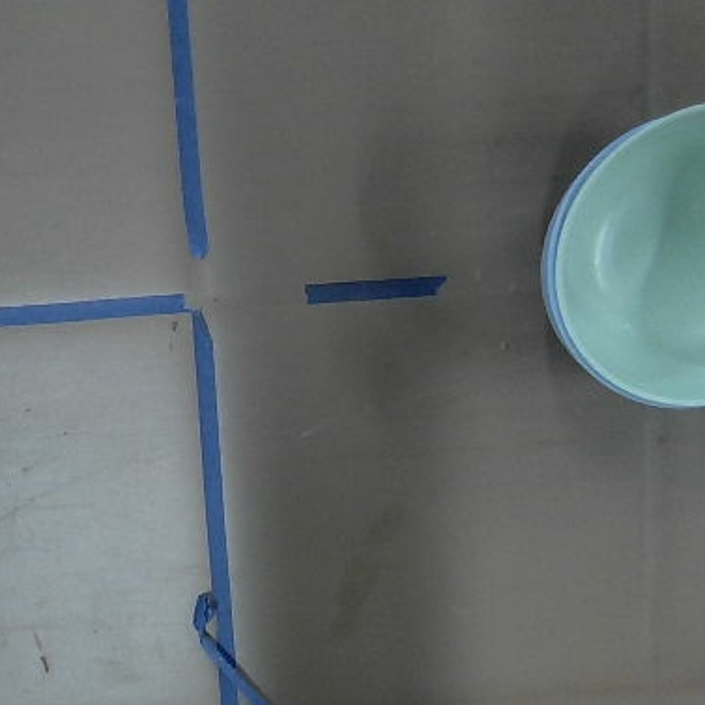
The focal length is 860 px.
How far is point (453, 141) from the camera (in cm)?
44.5
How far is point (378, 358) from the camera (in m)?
0.462
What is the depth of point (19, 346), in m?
0.458
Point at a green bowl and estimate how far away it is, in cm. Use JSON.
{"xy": [692, 249], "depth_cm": 43.9}
